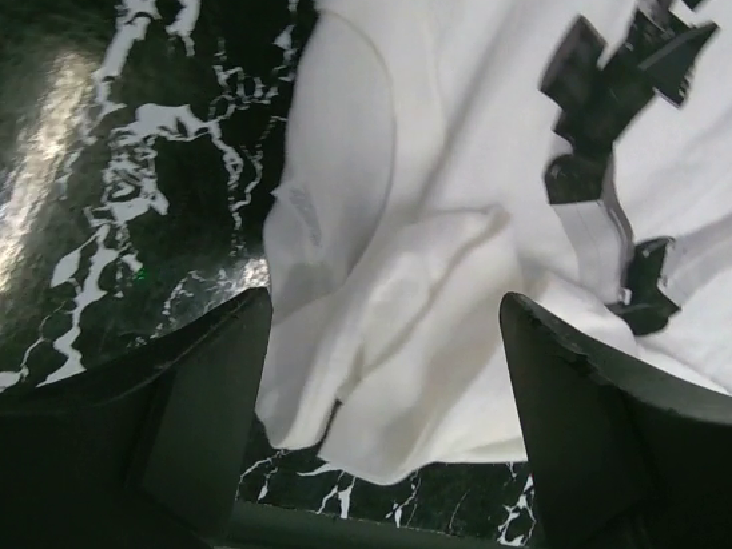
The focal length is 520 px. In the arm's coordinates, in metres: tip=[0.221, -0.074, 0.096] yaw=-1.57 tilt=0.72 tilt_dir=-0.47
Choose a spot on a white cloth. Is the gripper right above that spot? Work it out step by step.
White cloth: pixel (353, 235)
Going straight down, the gripper lands at: (323, 250)
Error right in the image ≈ 0.012 m
Error up in the image ≈ 0.006 m
Image right, in the arm's axes = (cos(yaw), sin(yaw)) = (cos(-1.57), sin(-1.57)) = (0.001, -1.000)
Image up, in the arm's axes = (-sin(yaw), cos(yaw)) = (1.000, 0.001)
Move = error right · image right + error up · image up = 0.012 · (0.001, -1.000) + 0.006 · (1.000, 0.001) = (0.006, -0.012) m
Goal = tip + move = (0.221, -0.074) + (0.006, -0.012) = (0.227, -0.086) m
Length of the move = √(0.006² + (-0.012)²) = 0.013 m
Lined up (within 0.02 m)? 0.013 < 0.02, so yes
